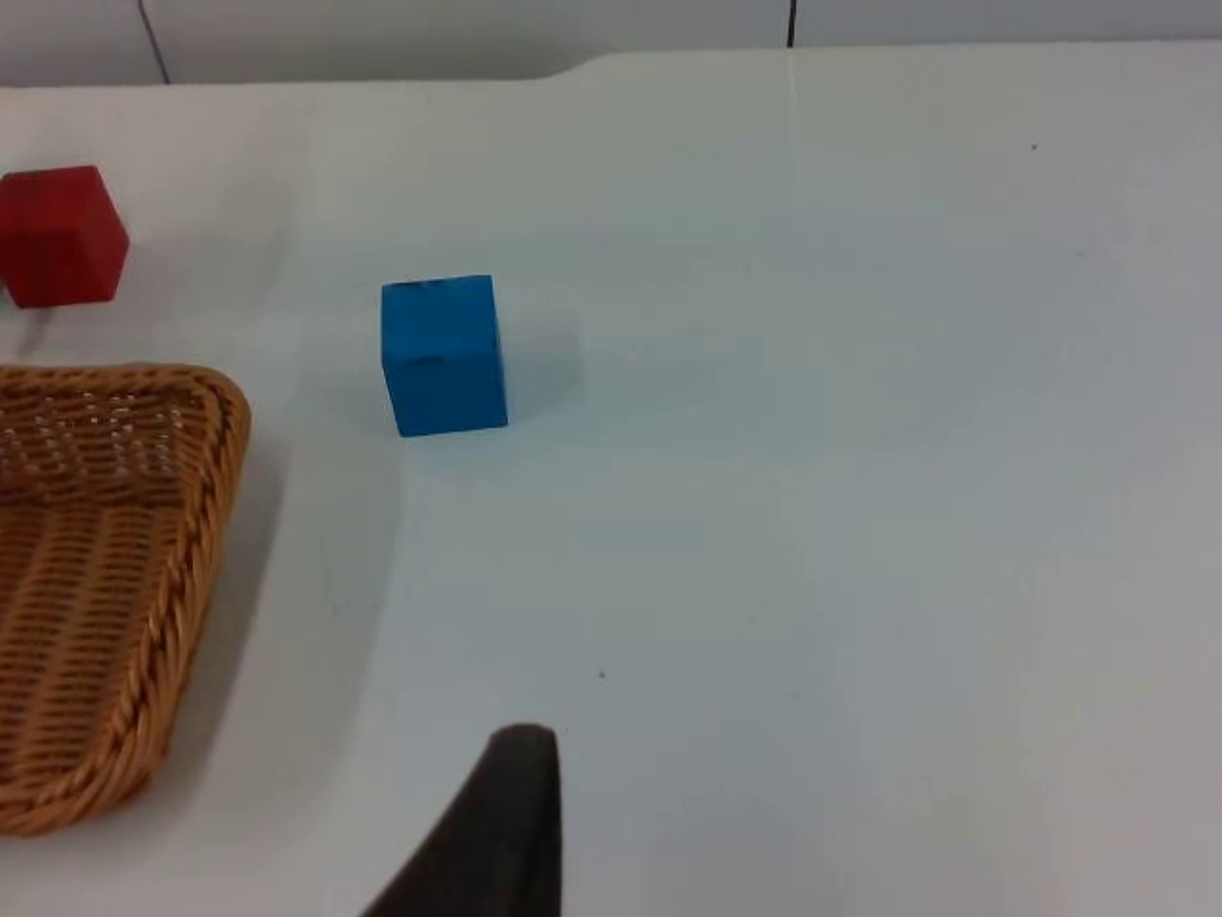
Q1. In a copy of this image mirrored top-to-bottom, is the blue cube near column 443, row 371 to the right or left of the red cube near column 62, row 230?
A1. right

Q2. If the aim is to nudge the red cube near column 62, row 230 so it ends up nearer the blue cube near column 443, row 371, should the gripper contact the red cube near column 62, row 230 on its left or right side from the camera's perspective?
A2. left

